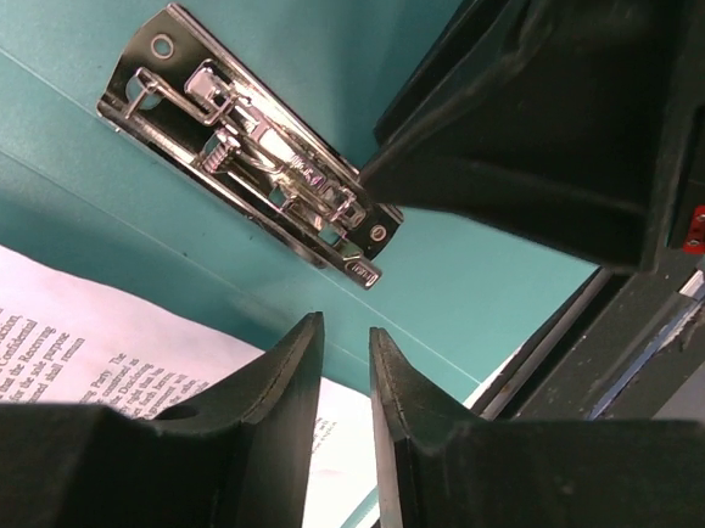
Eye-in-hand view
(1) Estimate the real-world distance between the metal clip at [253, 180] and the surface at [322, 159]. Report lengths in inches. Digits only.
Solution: 0.9
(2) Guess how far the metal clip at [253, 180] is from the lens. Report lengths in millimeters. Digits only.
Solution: 141
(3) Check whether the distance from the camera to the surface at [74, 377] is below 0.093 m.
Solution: No.
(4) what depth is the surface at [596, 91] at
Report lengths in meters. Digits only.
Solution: 0.085
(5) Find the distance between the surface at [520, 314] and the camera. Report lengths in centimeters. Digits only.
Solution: 22.3
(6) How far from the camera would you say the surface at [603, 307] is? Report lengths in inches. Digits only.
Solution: 9.8
